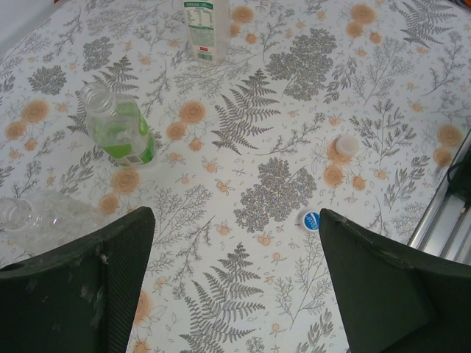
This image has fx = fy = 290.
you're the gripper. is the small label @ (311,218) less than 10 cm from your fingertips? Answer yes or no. no
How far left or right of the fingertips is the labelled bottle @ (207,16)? left 4.1 cm
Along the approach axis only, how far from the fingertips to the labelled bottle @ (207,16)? approx. 33.9 cm
